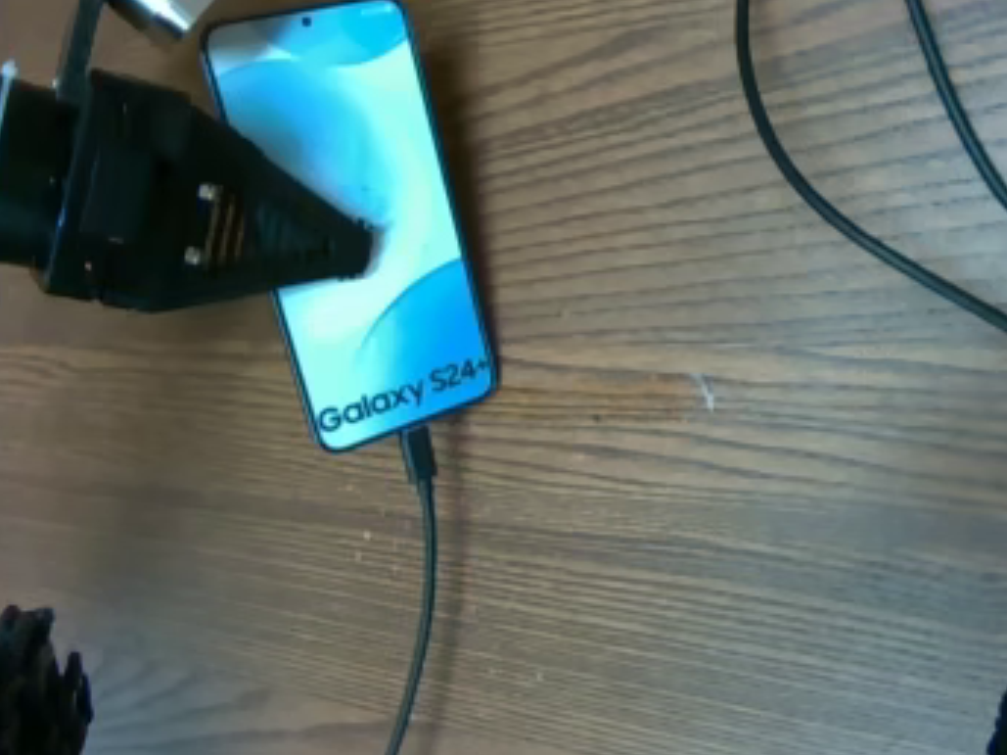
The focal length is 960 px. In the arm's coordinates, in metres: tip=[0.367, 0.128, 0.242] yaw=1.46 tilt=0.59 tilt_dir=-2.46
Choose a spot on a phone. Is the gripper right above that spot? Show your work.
Phone: pixel (315, 71)
Going straight down, the gripper lands at: (887, 421)
Error right in the picture ≈ -0.201 m
Error up in the picture ≈ 0.127 m
Picture right, in the arm's axes = (cos(yaw), sin(yaw)) = (cos(1.46), sin(1.46)) = (0.111, 0.994)
Picture up, in the arm's axes = (-sin(yaw), cos(yaw)) = (-0.994, 0.111)
Move = error right · picture right + error up · picture up = -0.201 · (0.111, 0.994) + 0.127 · (-0.994, 0.111) = (-0.149, -0.186) m
New position = tip + move = (0.367, 0.128) + (-0.149, -0.186) = (0.218, -0.058) m
Distance to move = √((-0.149)² + (-0.186)²) = 0.238 m
Lined up (within 0.02 m)? 0.238 ≥ 0.02, so no
